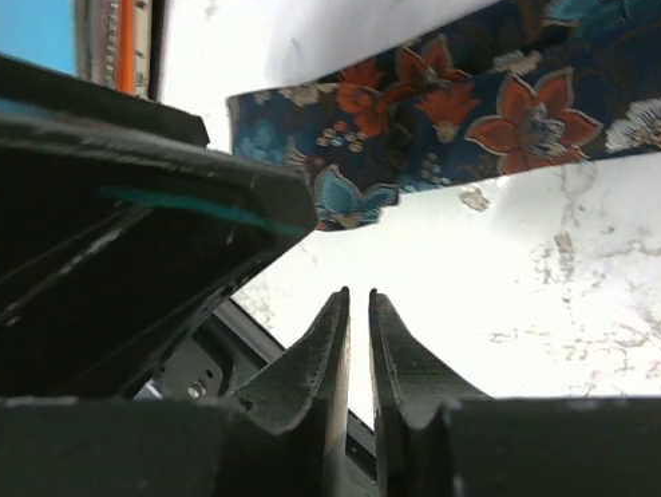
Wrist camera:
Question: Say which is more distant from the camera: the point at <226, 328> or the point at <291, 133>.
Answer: The point at <226, 328> lies farther out.

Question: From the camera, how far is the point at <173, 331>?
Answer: 95 mm from the camera.

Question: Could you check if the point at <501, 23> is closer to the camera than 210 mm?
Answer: yes

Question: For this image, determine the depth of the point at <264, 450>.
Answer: I'd estimate 45 mm.

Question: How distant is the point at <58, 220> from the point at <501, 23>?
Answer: Estimated: 130 mm.

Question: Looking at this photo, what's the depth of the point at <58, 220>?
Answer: It's roughly 76 mm from the lens.

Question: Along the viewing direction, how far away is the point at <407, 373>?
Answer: It's about 89 mm away.

